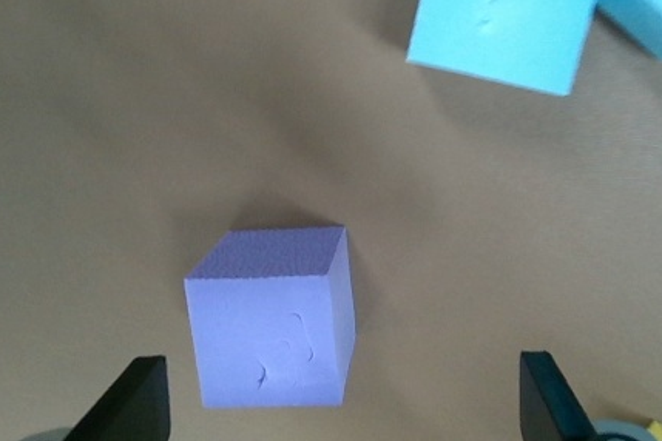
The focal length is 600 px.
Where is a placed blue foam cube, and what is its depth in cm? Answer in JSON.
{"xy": [272, 313], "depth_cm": 23.7}
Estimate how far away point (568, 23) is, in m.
0.212
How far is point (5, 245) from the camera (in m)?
0.304
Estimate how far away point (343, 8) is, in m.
0.272
